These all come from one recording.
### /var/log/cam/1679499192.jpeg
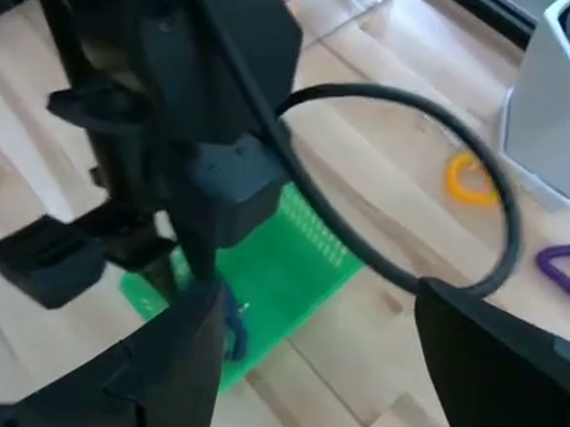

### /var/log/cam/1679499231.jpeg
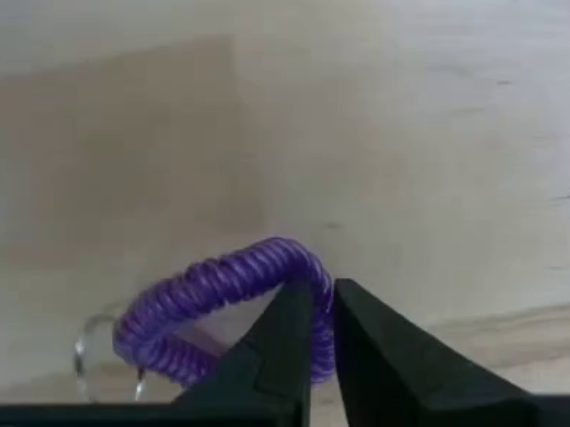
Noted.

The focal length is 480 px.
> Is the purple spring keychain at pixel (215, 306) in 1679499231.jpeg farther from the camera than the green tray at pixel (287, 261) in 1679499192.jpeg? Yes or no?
no
